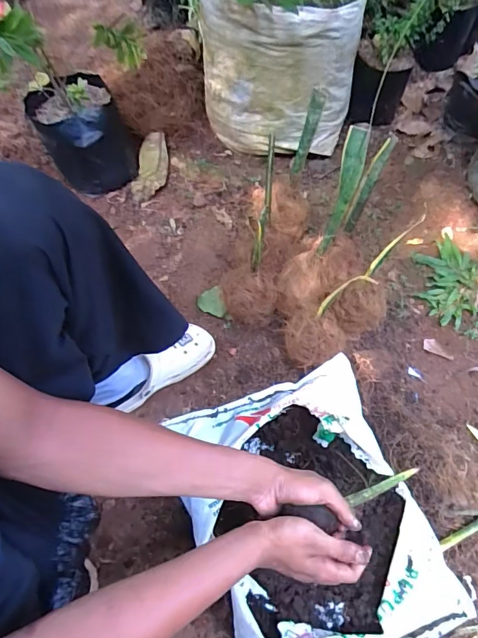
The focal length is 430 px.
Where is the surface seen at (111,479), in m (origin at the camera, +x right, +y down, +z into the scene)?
(-0.117, 0.152, 0.398)

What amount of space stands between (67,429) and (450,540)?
1.940 feet

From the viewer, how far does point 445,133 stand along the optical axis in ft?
3.286

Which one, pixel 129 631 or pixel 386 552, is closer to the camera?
pixel 129 631

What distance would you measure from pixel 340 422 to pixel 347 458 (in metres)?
0.064

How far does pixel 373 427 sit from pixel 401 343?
190mm

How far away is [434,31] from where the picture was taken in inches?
34.12

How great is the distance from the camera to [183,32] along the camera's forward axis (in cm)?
96.8

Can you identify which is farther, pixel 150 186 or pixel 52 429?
pixel 150 186

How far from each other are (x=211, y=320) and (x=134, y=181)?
0.345 m

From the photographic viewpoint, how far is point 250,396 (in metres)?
0.739

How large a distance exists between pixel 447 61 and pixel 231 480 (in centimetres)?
120.5

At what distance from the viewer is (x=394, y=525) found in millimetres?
619

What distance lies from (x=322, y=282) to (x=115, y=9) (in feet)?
3.040

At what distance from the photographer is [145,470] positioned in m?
0.407

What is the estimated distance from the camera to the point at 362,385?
2.453 feet

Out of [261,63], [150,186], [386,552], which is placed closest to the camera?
[386,552]

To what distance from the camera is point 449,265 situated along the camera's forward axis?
853 millimetres

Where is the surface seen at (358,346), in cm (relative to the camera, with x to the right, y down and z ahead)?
(23.0, 5.6, 79.7)

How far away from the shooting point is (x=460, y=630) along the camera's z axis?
0.551 m

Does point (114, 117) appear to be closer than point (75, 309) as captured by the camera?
No

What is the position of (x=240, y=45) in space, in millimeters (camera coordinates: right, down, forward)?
(9, -472, 808)

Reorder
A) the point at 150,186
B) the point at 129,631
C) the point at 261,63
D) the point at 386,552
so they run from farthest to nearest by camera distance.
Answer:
the point at 150,186 → the point at 261,63 → the point at 386,552 → the point at 129,631
